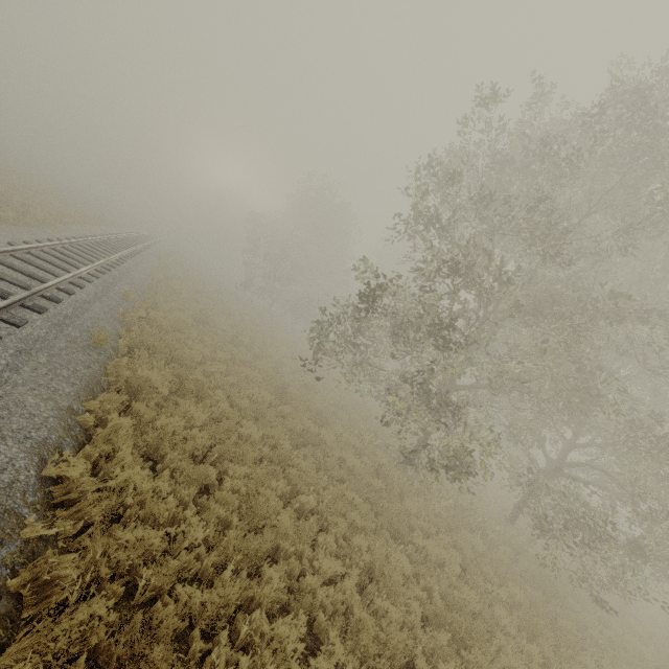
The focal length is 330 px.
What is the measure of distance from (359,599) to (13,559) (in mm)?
4885

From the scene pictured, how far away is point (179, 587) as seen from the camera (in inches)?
161

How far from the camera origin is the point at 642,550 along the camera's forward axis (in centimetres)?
1083

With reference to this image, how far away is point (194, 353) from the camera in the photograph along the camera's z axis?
12.0 m

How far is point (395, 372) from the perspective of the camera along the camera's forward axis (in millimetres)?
13422

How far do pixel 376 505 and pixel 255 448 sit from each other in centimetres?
412

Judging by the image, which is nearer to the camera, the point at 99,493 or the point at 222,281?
the point at 99,493

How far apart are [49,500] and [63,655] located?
2.02 meters

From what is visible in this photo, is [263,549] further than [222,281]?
No

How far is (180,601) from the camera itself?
4129 mm

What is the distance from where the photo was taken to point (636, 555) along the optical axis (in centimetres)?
1105

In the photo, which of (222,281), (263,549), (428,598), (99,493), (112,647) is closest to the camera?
(112,647)

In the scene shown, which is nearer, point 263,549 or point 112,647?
point 112,647

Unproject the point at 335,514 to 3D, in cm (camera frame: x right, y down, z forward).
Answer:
(1, 413, 766)

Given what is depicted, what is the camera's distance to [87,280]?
476 inches

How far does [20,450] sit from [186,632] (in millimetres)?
3214

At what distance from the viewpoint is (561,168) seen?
10461 mm

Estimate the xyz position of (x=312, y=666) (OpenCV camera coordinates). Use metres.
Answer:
(-0.29, 4.25, 4.29)

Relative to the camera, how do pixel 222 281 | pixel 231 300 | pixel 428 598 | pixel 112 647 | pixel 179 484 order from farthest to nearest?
pixel 222 281, pixel 231 300, pixel 428 598, pixel 179 484, pixel 112 647

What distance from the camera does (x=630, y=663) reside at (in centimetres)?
963

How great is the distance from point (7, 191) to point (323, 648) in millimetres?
25769

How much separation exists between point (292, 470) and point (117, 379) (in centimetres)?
475

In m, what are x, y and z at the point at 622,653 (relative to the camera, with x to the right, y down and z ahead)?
(8.21, 9.11, 9.54)
